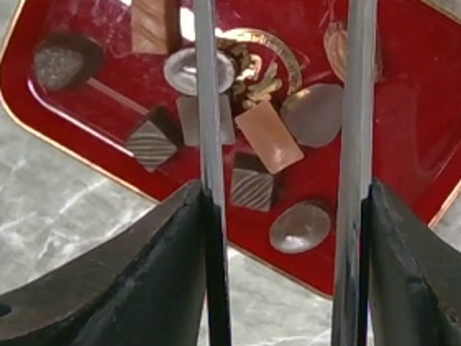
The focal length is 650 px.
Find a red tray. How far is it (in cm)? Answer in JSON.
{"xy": [448, 92], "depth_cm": 33.1}
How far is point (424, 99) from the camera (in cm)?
33.4
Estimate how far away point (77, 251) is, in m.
0.391
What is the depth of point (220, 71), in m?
0.330
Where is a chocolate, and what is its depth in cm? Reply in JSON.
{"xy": [266, 133], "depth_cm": 33.0}
